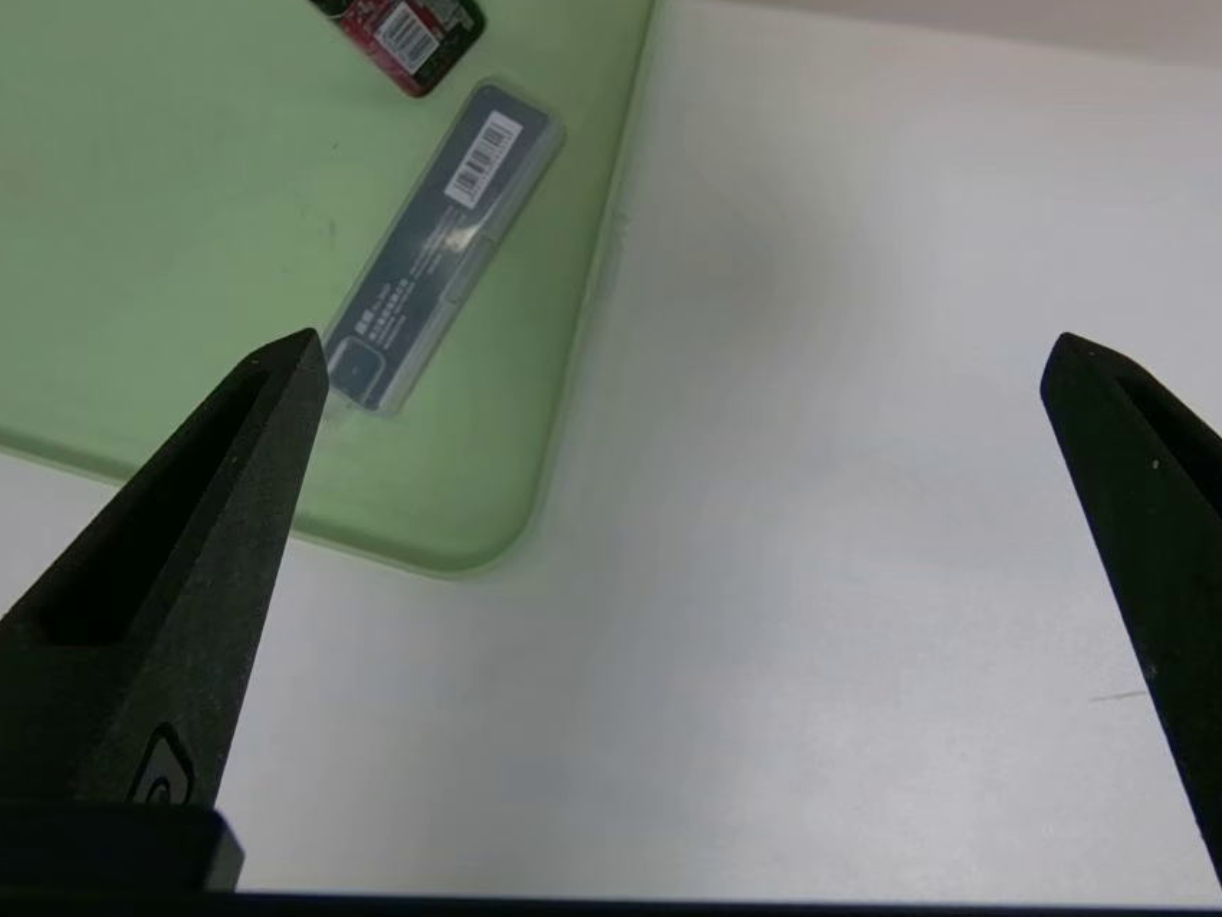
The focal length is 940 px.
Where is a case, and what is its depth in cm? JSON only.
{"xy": [443, 249], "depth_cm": 33.2}
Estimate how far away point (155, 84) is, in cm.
37.6
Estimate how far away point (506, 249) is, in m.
0.342
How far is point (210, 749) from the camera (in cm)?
8.5
